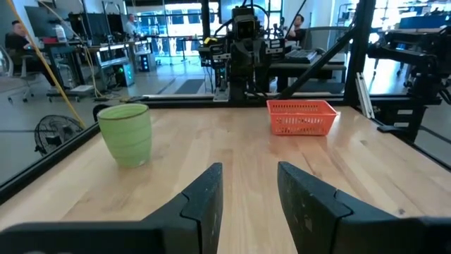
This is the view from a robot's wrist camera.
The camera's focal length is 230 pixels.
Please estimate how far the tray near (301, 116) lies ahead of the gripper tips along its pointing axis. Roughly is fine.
39 centimeters
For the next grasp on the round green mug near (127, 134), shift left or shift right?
left
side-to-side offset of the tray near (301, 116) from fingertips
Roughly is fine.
16 centimeters to the right
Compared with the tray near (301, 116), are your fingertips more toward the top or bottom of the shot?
bottom
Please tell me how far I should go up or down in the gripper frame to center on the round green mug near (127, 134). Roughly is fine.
9 centimeters down
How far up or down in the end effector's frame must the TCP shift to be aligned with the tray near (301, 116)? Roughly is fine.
9 centimeters down
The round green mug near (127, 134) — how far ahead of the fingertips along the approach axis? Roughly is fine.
27 centimeters
